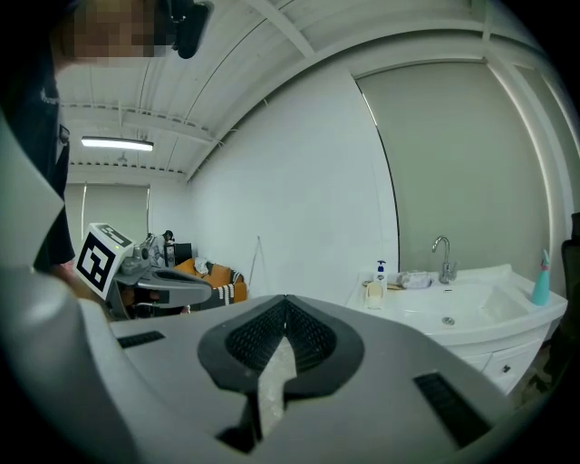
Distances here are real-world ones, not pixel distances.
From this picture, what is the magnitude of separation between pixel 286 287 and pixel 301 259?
1.093ft

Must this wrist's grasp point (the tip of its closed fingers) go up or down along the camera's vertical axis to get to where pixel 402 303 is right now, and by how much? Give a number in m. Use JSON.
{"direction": "down", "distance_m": 0.277}

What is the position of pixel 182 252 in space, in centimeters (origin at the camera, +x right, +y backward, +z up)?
(-229.2, -251.8, -47.7)

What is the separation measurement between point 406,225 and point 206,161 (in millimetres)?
3353

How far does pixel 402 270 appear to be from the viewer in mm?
795

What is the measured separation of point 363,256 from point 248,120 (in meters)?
2.084

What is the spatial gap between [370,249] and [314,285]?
517mm

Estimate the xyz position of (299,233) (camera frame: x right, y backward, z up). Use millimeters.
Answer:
(91, -1110, -24)

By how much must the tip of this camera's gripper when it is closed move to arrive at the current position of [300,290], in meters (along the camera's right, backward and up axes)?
(0.111, -1.018, -0.467)

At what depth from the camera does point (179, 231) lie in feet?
9.601

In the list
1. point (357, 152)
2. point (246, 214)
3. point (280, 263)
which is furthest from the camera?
point (246, 214)

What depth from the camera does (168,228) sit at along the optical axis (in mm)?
2734

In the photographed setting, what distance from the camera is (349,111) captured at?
2.580 feet

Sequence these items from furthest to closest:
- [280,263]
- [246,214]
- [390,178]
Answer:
[246,214], [280,263], [390,178]

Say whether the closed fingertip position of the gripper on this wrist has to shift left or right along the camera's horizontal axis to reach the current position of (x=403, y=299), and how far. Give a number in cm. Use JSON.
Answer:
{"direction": "right", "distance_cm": 55.5}

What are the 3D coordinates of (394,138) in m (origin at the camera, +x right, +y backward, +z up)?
(0.796, -0.754, 0.692)

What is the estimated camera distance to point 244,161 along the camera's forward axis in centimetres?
157.4

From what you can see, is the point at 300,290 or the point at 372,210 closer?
the point at 372,210

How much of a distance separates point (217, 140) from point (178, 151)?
1127 millimetres

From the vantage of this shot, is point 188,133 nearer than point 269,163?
No

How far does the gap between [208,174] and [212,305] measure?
229.7 centimetres

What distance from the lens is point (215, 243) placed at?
215.2 centimetres

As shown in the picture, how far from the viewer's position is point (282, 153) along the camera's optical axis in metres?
1.196

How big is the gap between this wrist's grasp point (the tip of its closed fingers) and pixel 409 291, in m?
0.809

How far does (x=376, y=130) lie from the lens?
0.697 m

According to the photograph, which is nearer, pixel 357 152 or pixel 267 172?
pixel 357 152

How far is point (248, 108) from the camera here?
4.368 ft
